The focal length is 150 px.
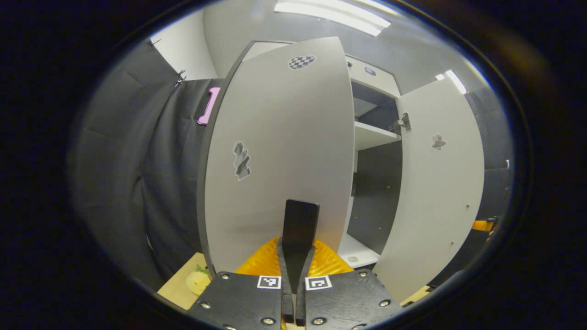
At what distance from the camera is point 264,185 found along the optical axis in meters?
0.192

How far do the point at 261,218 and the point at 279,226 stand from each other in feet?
0.101

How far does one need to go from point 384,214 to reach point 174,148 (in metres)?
1.055

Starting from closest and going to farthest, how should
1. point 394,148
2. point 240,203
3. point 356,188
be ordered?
point 240,203
point 394,148
point 356,188

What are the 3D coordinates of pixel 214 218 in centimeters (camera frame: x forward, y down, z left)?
(23.7, 11.3, 15.1)

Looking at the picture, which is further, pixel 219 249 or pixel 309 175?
pixel 219 249

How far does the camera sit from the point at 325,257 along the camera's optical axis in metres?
0.096

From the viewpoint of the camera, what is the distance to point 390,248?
1.029 feet

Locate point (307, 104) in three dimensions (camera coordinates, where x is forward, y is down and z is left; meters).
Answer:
(0.172, -0.092, -0.019)

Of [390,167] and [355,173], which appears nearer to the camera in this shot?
[390,167]

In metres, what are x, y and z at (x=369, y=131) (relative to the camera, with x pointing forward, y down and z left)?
(0.355, -0.113, -0.212)

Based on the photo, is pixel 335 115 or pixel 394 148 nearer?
pixel 335 115

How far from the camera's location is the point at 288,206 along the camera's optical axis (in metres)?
0.132

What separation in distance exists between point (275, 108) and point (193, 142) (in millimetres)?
728

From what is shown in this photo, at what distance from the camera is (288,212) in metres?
0.130

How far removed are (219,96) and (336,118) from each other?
10.62 inches

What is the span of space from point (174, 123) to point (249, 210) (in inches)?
34.58

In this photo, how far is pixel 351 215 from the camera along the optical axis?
0.612 metres

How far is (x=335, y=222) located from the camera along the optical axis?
0.444 ft

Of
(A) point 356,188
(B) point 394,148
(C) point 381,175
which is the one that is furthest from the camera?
(A) point 356,188

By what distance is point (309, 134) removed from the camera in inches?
6.51

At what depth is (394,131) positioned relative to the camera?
0.382 metres

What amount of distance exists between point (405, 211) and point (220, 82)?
1274 millimetres
